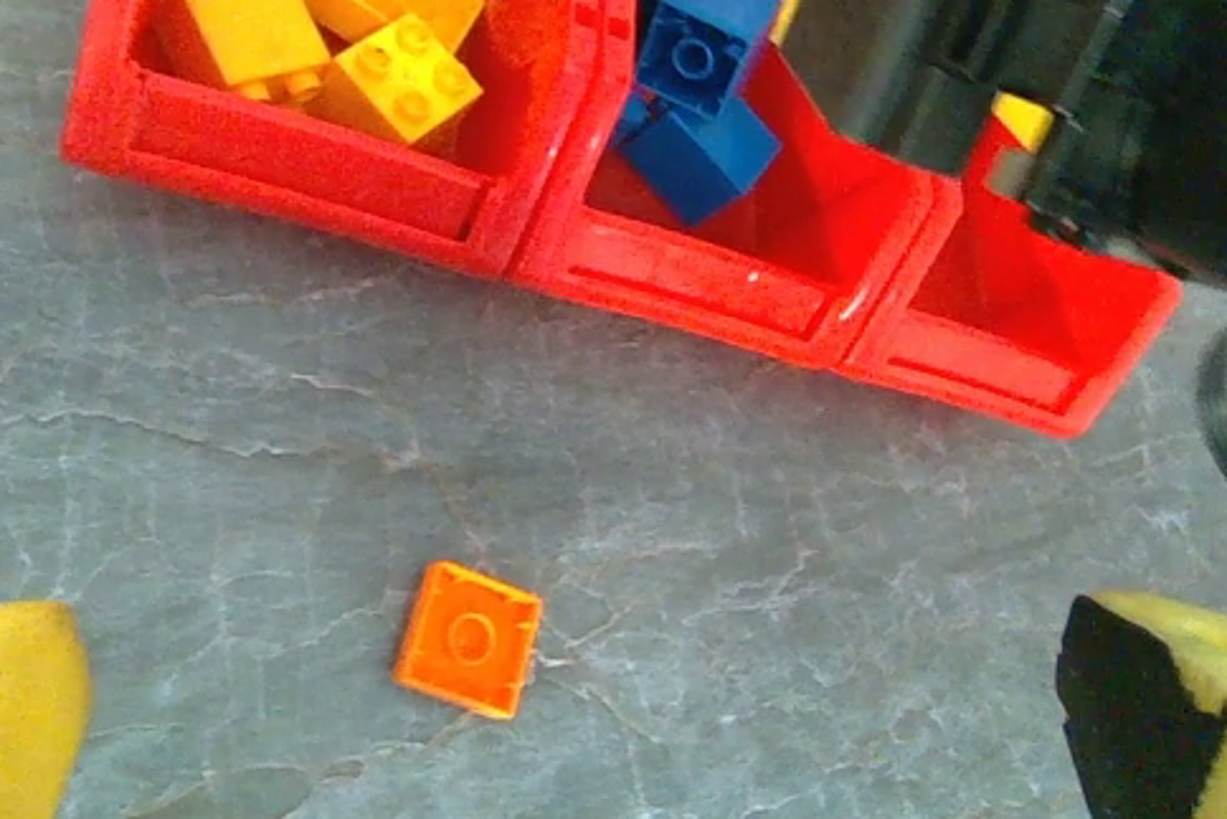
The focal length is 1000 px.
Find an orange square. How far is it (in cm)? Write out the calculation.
Location: (472, 630)
Endpoints: (451, 701), (492, 578)
Apparent size = sqrt((492 - 451)^2 + (701 - 578)^2) = 130 px
Physical size ≈ 3.2 cm
Distance from the camera = focal length * physical size / apparent size = 1000 * 3.2 / 130 = 24.6 cm
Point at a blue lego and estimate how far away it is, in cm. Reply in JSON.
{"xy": [703, 16], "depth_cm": 33.6}
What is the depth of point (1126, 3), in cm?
17.7
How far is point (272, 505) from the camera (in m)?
0.261
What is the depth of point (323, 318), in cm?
28.7
